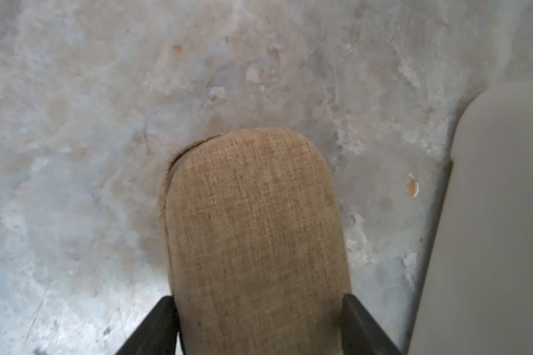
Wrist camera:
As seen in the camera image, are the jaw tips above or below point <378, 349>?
In the camera image, the jaw tips are above point <378, 349>.
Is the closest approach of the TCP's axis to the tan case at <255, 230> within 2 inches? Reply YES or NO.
YES
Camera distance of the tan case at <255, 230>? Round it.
The depth is 3 inches.
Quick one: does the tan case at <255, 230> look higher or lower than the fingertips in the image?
In the image, the tan case at <255, 230> appears higher than the fingertips.
